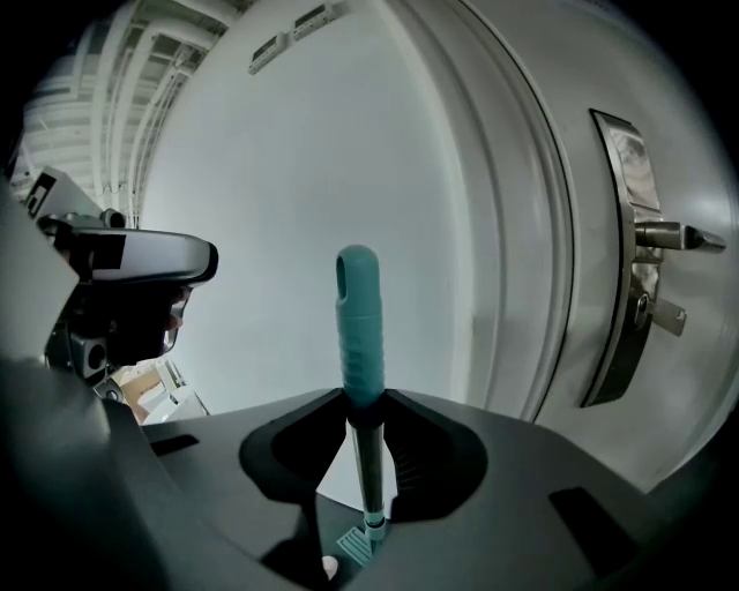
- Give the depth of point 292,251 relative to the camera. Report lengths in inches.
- Around 8 inches.
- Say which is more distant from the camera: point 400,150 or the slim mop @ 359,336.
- Point 400,150.
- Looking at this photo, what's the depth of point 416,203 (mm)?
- Around 145 millimeters.
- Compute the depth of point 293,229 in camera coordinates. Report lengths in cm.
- Around 20 centimeters.
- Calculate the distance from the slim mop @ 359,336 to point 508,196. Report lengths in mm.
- Around 141 millimeters.
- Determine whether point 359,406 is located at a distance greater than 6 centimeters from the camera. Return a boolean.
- True
